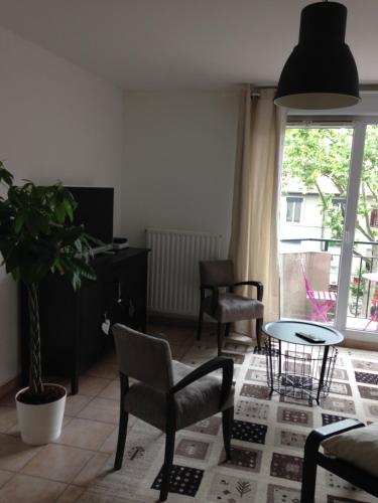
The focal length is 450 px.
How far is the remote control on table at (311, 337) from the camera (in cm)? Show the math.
Edges: (295, 332), (323, 343)
Real size ≈ 21.3 cm
Size in pixels = sqrt((323 - 295)^2 + (343 - 332)^2) = 30 px
Depth = focal length * real size / size in pixels = 450 * 21.3 / 30 = 319.5 cm
